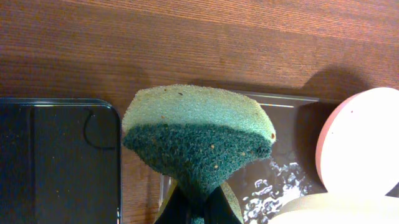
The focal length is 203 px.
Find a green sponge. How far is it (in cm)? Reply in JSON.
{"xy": [199, 124], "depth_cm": 7.0}
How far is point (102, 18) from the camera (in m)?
0.23
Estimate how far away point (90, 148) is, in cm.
23.8
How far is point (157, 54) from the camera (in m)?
0.25
